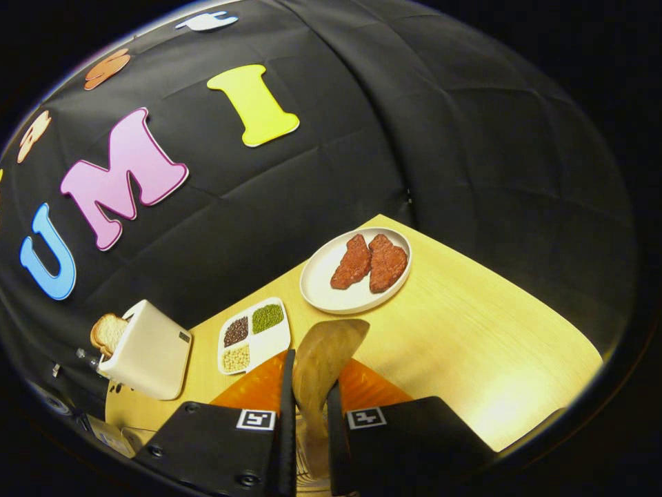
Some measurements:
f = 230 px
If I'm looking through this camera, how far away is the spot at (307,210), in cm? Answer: 62.3cm.
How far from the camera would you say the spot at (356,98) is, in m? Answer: 0.572m.
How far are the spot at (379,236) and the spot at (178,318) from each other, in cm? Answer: 61.8cm.
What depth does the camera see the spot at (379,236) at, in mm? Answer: 402mm.
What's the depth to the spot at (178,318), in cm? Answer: 51.9cm.
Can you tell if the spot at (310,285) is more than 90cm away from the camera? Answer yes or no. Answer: No.
